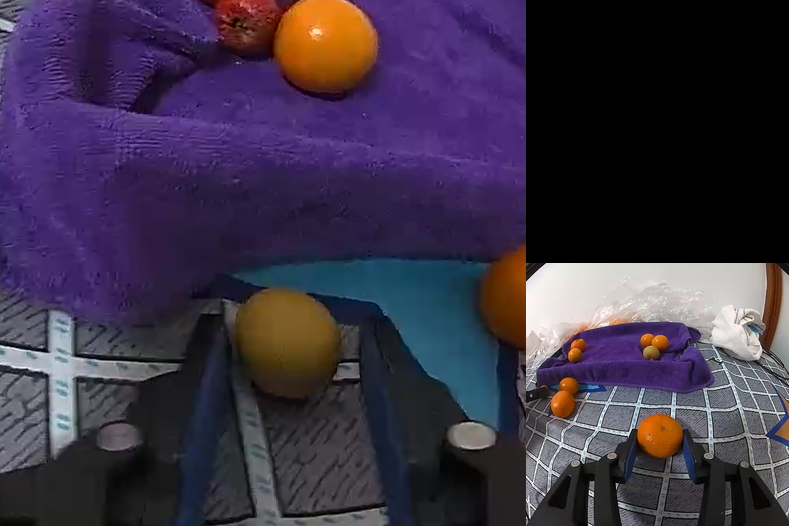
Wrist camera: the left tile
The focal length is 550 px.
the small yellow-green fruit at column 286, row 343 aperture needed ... 24mm
